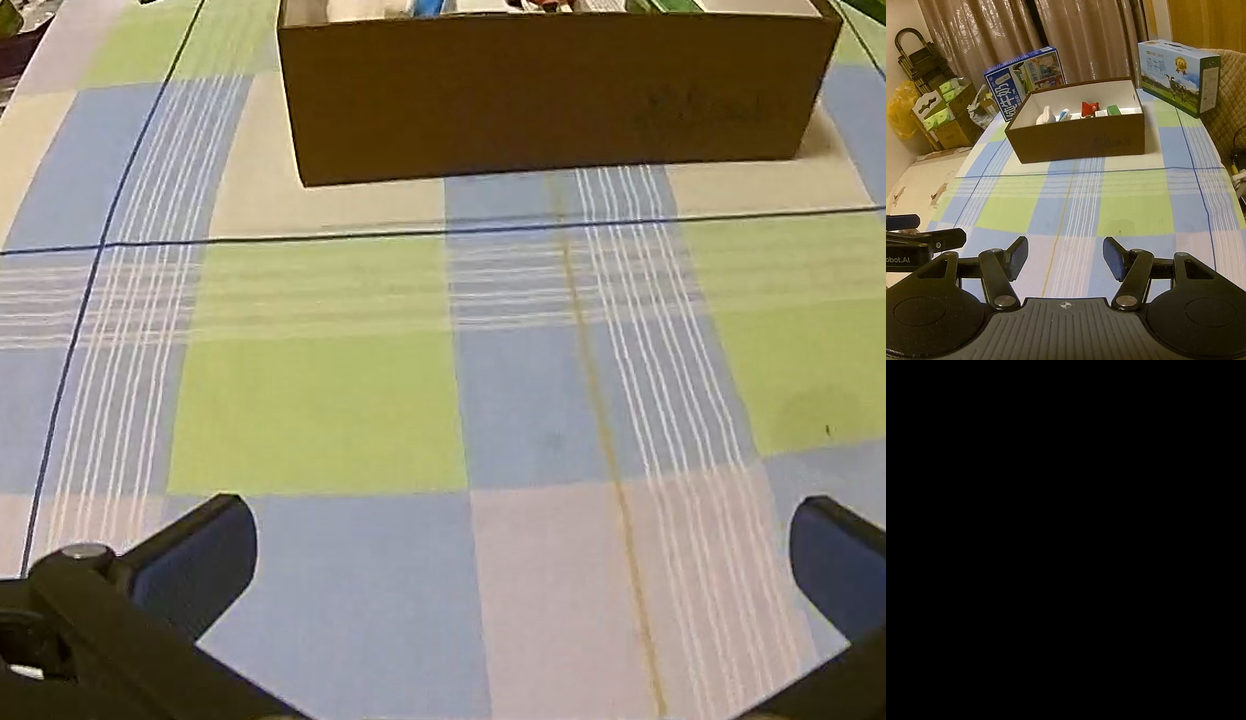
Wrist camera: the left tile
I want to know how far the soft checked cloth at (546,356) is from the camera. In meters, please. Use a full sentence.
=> The estimated depth of the soft checked cloth at (546,356) from the camera is 0.43 meters.
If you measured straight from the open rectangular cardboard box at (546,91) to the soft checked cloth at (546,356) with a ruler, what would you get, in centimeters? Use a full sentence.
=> The soft checked cloth at (546,356) lies at a distance from the open rectangular cardboard box at (546,91) of about 16 centimeters.
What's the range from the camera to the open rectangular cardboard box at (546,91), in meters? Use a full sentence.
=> The camera sees the open rectangular cardboard box at (546,91) at a depth of 0.46 meters.
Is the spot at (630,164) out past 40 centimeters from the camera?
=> yes
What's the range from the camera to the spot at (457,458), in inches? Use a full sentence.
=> The z-distance from the camera to the spot at (457,458) is 16 inches.
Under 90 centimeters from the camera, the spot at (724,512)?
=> yes
